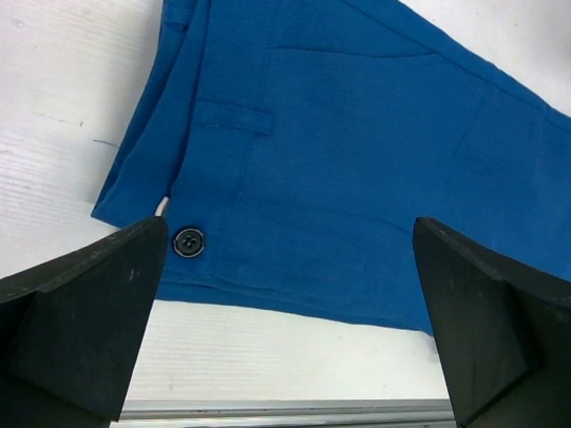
Would the hand remain short of the black button seen at (190, 238) following a 7cm forward move along its axis? Return a boolean. -> false
how much do we shift the wrist sideways to center the fingers on the black button seen at (190, 238)
Measure in cm. Leave out the unit. Positive means right. -> -6
How far must the end effector move forward until its tips are level with the cloth seen at (309, 117)? Measure in cm. Leave out the unit. -> 13
how much left or right till im lined up with the cloth seen at (309, 117)
Measure in cm. Leave out the unit. Positive means right. -> +1
